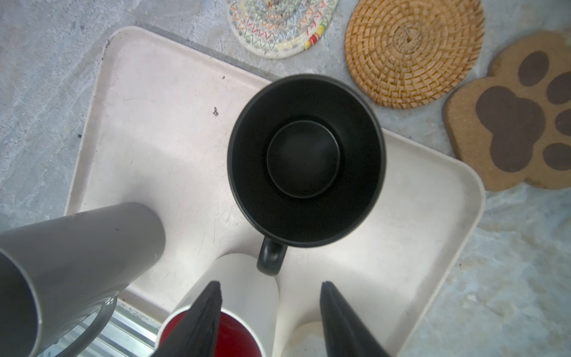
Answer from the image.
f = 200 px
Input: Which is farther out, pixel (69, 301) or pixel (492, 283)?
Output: pixel (492, 283)
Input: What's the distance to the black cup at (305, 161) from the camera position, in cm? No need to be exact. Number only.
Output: 19
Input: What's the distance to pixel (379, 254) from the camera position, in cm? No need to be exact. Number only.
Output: 19
